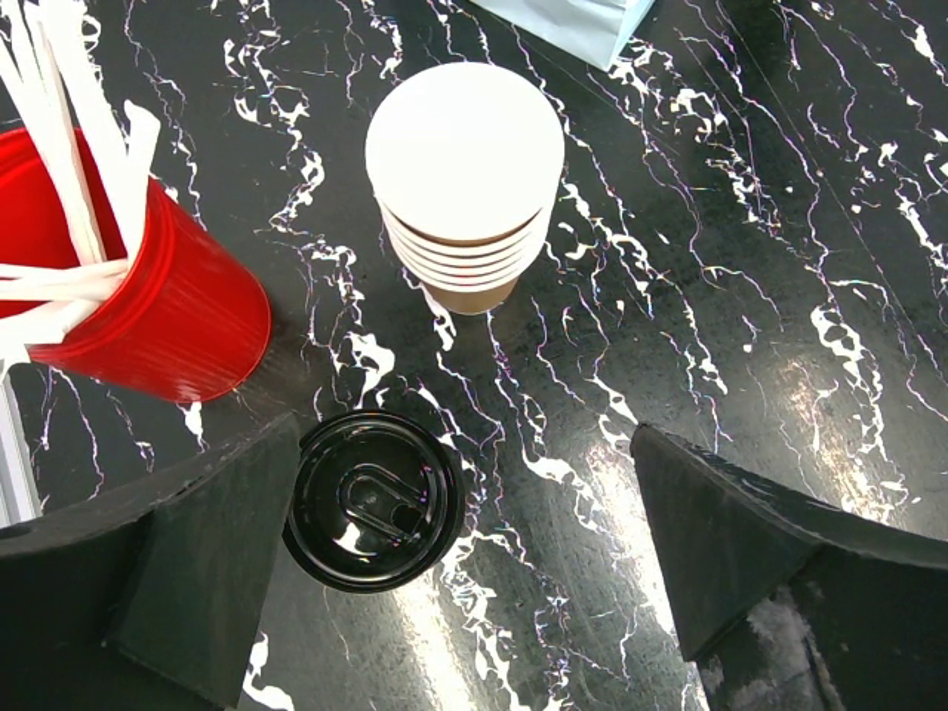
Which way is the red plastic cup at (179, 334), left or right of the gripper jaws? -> left
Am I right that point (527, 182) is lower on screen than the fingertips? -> no
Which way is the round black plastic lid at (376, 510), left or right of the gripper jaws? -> left
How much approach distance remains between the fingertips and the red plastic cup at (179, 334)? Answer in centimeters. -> 12.0
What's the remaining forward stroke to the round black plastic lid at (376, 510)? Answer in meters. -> 0.052
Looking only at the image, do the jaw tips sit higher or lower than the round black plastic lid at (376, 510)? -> higher
